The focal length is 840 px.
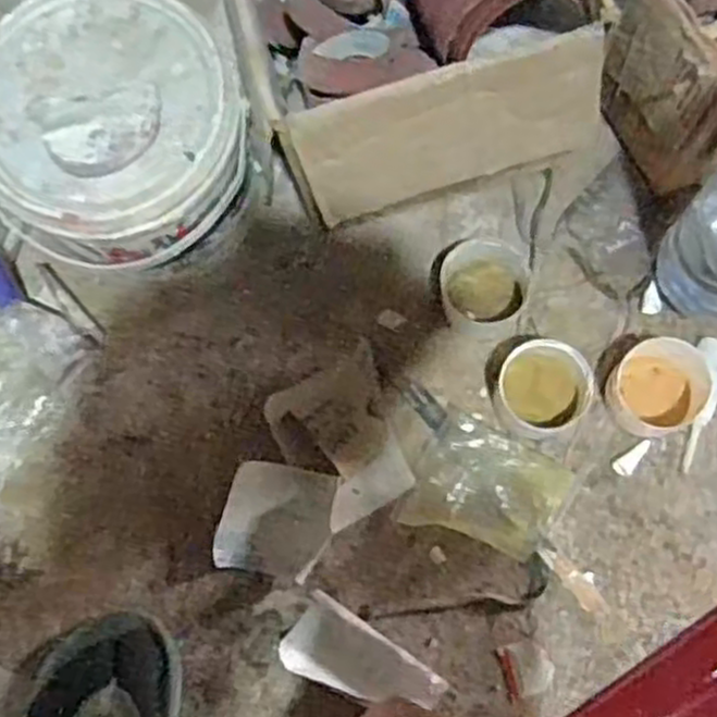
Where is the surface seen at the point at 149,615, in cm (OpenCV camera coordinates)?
(-15.4, 19.2, 62.6)

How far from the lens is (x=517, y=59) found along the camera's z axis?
509 millimetres

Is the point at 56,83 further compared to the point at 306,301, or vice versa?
the point at 306,301

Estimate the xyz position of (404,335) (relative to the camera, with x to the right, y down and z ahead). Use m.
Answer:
(0.038, -0.017, 0.656)

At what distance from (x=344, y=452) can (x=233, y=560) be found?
0.372 feet

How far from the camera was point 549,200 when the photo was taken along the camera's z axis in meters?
0.67

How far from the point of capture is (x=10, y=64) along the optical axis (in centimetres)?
57.5

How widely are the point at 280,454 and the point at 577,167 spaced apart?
12.77 inches

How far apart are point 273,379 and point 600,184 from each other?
0.992 feet

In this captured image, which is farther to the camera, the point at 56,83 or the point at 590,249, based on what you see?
the point at 590,249

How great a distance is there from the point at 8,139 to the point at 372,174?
238 millimetres

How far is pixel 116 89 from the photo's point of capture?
57.0 cm

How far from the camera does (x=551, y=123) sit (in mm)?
565

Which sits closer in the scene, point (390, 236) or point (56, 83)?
point (56, 83)

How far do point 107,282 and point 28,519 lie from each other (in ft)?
0.63

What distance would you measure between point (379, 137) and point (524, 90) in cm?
9.6

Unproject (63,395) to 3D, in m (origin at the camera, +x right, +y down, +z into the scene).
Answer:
(-0.224, 0.030, 0.658)

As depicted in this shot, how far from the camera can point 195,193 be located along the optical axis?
22.34 inches

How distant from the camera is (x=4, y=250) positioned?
0.68m

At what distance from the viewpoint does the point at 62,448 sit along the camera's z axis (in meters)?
0.65

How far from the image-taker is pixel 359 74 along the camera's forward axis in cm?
53.5
